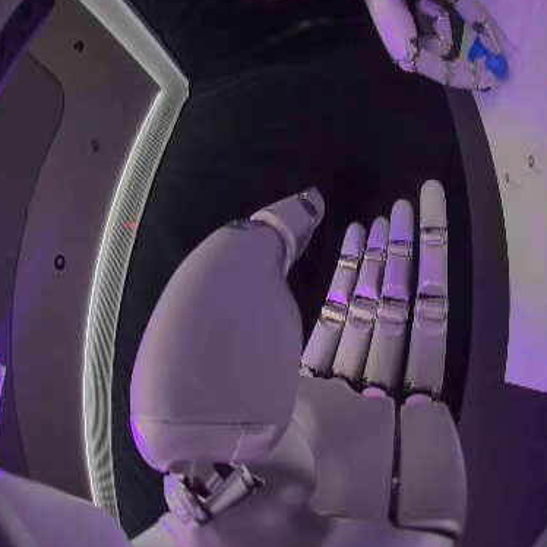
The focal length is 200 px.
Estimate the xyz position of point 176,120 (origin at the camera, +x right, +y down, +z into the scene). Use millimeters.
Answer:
(-810, -978, 1326)

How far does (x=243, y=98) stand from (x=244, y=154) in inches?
16.30

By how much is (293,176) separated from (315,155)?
0.111 metres

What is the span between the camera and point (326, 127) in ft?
2.370

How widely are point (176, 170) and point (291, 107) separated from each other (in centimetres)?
76.7

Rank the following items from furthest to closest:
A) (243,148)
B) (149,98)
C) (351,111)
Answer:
(149,98), (243,148), (351,111)

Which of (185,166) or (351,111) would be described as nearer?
(351,111)

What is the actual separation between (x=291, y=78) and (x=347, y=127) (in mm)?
503

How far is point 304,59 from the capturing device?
0.887 m

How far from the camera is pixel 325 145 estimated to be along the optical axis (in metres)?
0.708

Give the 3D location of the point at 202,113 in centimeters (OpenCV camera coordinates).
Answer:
(-51.7, -89.4, 118.0)

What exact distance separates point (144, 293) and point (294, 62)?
4.498 feet

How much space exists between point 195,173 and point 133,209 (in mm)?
516

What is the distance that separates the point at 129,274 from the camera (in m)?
1.070

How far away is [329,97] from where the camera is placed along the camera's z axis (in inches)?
29.60

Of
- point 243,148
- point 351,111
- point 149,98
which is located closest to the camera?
point 351,111

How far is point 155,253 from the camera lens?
0.984m

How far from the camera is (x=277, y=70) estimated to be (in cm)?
96.2

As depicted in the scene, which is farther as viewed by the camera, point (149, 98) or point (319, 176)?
point (149, 98)

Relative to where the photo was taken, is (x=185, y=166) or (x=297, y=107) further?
(x=185, y=166)

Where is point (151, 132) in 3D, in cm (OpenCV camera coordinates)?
(-93.4, -82.7, 118.8)

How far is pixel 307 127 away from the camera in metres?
0.765

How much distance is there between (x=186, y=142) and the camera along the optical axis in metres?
1.153
